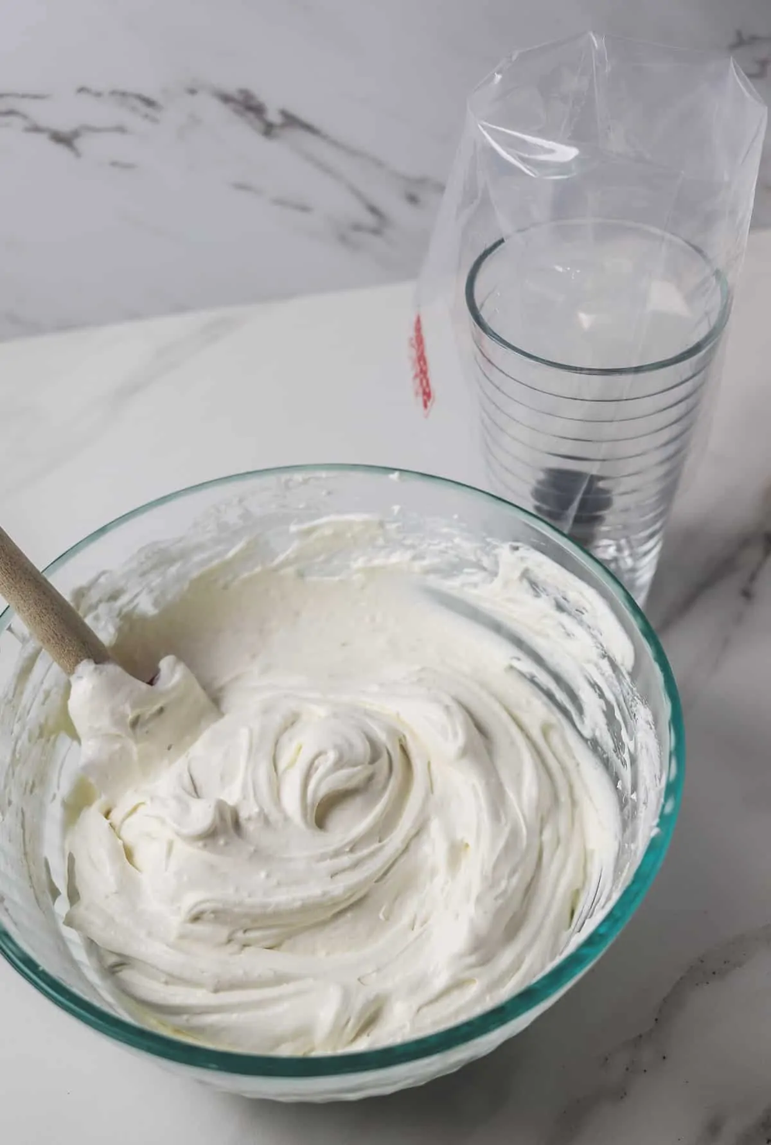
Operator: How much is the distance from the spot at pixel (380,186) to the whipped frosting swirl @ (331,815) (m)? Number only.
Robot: 0.296
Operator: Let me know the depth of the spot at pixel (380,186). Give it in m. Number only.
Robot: 0.685
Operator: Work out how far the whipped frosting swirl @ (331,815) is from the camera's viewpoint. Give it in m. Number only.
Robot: 0.518
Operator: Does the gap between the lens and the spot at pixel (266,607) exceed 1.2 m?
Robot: No.
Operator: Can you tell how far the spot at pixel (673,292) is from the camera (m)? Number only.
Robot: 0.545
